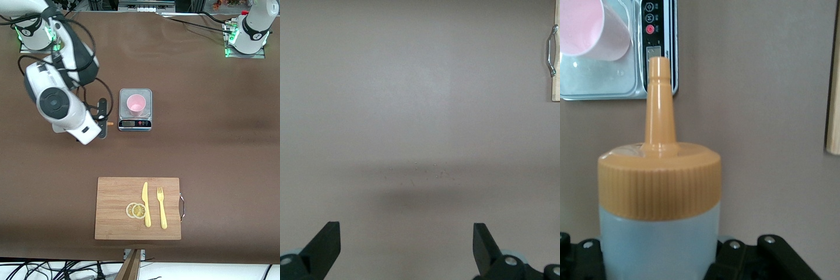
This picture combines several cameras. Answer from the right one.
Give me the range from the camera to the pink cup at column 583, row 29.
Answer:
Approx. 283 mm.
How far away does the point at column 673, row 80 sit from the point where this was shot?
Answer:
Approx. 317 mm.
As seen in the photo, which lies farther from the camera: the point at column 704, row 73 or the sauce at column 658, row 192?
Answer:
The point at column 704, row 73.
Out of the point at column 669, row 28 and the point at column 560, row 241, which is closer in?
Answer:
The point at column 560, row 241.
